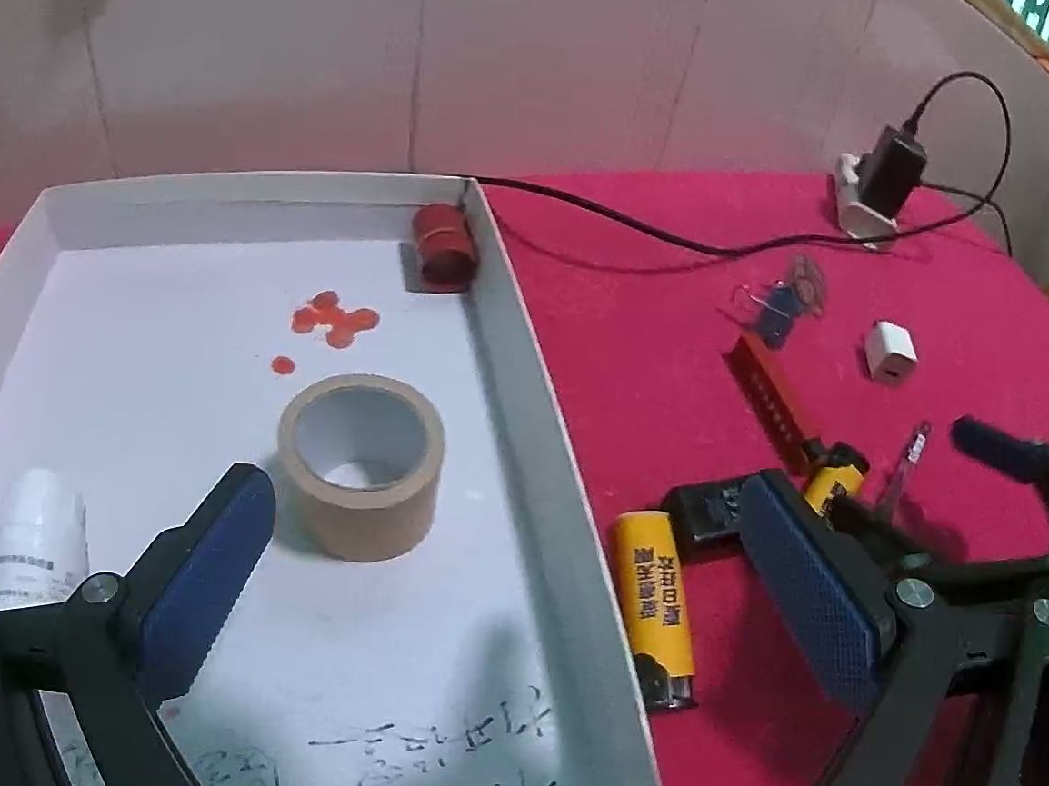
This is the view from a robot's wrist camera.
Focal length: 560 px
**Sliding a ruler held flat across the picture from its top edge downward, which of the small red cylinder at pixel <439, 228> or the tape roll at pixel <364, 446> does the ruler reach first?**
the small red cylinder

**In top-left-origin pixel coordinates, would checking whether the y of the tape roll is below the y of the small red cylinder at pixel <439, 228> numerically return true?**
no

